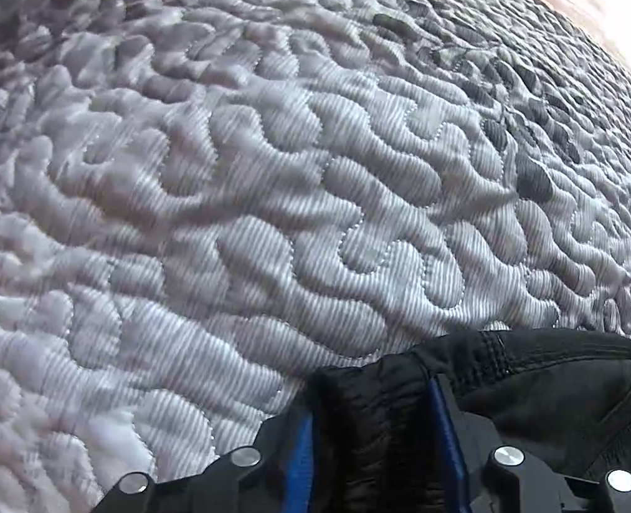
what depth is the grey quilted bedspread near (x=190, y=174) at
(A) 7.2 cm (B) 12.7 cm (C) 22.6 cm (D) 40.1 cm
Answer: (B)
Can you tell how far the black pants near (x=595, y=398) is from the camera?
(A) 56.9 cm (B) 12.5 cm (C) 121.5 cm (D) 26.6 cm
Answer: (B)
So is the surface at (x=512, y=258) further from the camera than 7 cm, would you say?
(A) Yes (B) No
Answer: (A)
